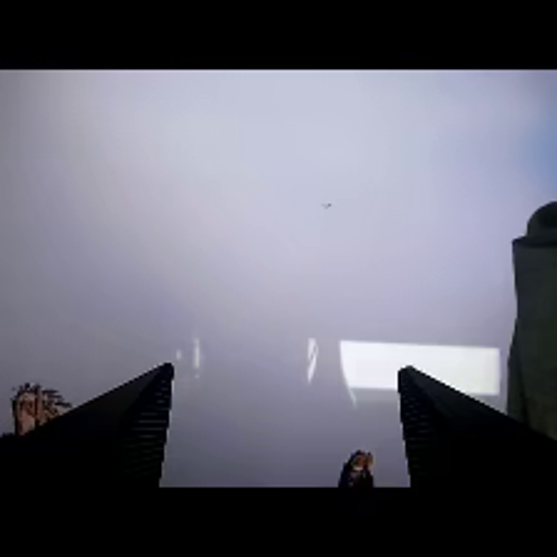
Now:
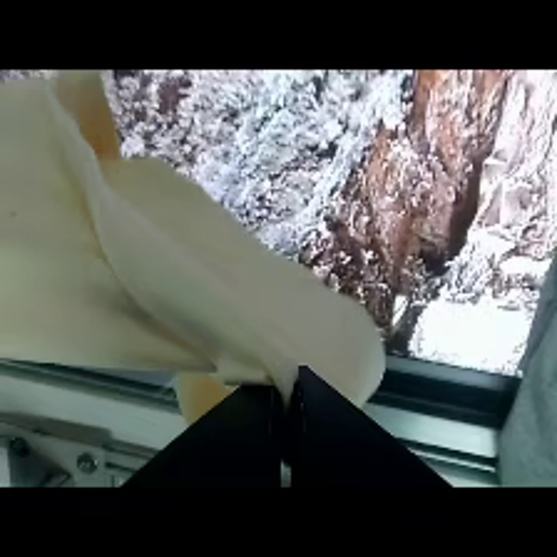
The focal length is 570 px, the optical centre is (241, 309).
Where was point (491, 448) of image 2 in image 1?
out of view
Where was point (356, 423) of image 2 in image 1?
on the gripper
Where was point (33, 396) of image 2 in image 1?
out of view
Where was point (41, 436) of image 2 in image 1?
out of view
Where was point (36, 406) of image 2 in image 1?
out of view
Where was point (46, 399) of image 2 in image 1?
out of view
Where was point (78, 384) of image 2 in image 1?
out of view
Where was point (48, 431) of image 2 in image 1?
out of view
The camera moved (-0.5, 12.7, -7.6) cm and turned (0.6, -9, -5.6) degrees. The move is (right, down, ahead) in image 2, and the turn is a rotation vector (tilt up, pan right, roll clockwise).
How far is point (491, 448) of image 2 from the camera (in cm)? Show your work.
In image 1: out of view, so can't triangulate
Estimated depth ≈ 44.3 cm
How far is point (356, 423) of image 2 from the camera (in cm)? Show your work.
In image 1: it moves with the camera, so can't triangulate
Estimated depth ≈ 13.0 cm
